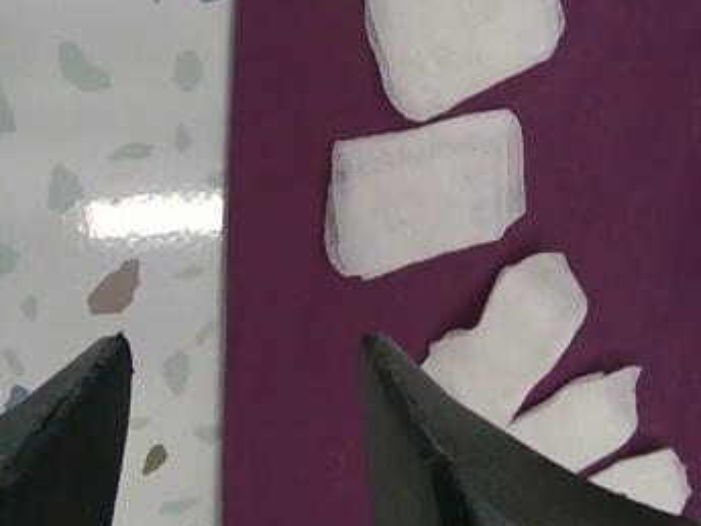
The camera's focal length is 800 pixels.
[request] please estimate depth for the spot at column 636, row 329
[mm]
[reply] 342
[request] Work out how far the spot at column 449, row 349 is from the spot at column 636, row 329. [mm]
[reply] 90
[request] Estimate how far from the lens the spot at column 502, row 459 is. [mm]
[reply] 91
